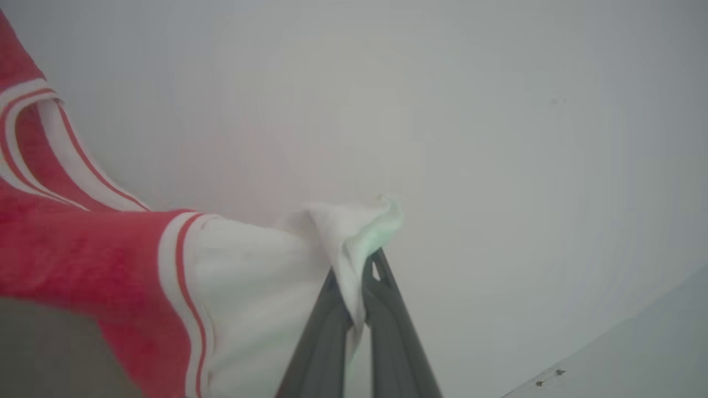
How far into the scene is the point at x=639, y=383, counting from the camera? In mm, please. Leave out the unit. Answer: 343
